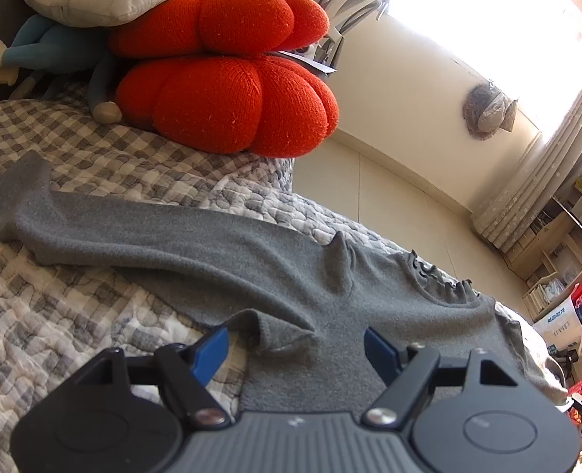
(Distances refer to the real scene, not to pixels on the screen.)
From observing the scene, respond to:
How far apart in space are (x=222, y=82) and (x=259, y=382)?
302mm

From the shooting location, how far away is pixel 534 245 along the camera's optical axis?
1701 mm

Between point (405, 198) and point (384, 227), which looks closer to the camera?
point (384, 227)

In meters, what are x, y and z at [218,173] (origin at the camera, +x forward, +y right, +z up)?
(0.344, -0.088, 0.078)

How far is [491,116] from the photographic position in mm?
1565

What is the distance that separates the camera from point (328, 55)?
3.490ft

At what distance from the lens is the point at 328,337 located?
0.646 ft

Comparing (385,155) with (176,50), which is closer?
(176,50)

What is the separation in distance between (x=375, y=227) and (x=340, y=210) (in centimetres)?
18.7

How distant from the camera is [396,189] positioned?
5.973ft

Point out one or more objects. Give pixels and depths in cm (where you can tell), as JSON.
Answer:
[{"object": "checked quilt", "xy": [84, 299], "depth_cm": 15.3}, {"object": "blue plush toy", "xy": [52, 44]}, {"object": "grey long-sleeved sweater", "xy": [259, 252], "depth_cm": 23.1}, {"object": "white pillow", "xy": [95, 1]}]

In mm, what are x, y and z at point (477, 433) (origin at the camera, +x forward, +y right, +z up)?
(44, 42, -43)

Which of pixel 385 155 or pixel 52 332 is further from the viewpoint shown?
pixel 385 155

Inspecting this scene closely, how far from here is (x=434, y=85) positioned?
169.7 cm

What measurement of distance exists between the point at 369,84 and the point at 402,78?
24.2 centimetres

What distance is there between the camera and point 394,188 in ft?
5.966

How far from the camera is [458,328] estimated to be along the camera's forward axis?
0.263 m

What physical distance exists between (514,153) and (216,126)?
2.375 metres
